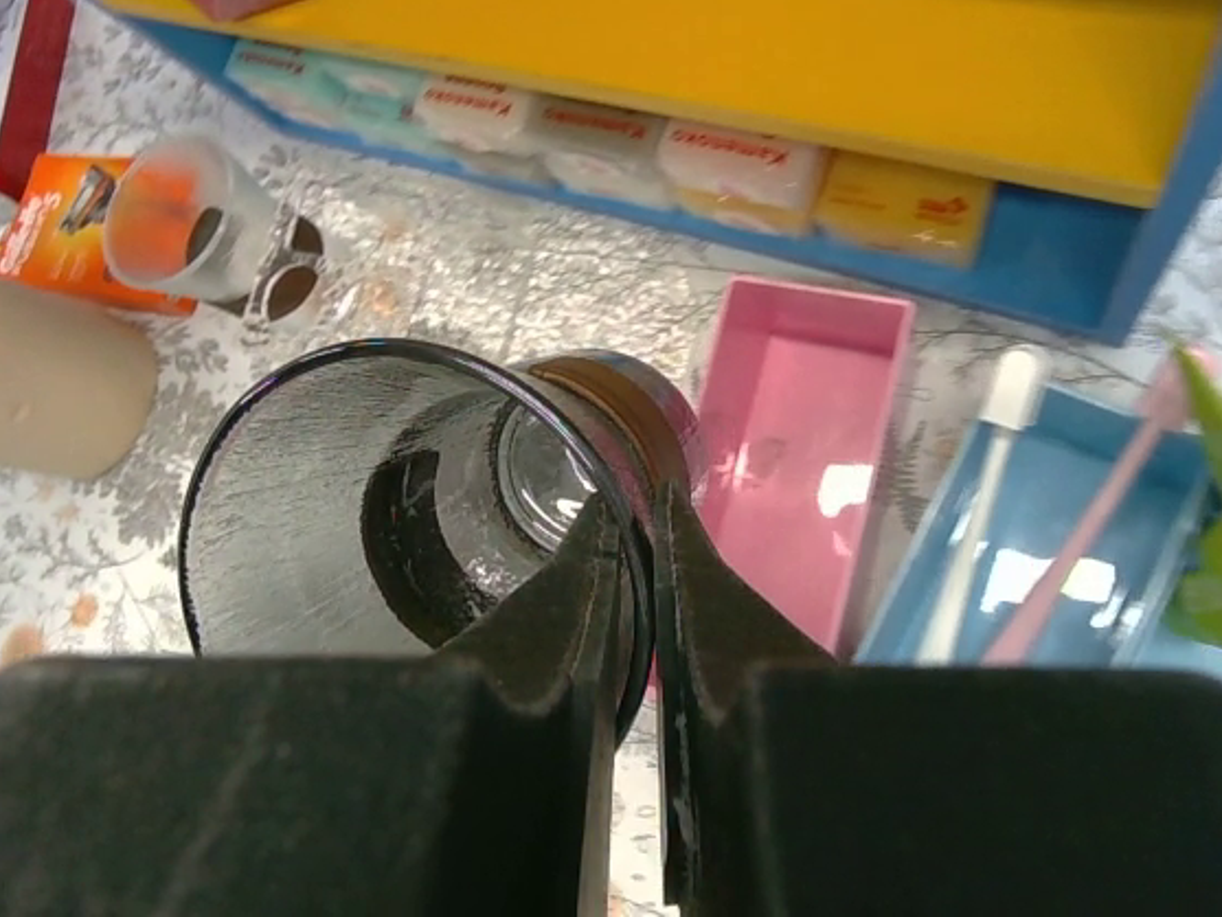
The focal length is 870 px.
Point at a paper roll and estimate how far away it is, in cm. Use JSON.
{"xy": [49, 378], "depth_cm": 48.3}
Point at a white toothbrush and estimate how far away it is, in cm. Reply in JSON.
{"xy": [1021, 374], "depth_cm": 28.4}
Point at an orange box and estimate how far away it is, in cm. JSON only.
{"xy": [49, 248], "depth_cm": 58.4}
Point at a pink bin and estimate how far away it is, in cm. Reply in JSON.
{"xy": [806, 358], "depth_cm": 40.3}
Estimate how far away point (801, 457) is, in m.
0.393
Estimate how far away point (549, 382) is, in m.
0.154
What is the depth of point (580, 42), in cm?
31.6
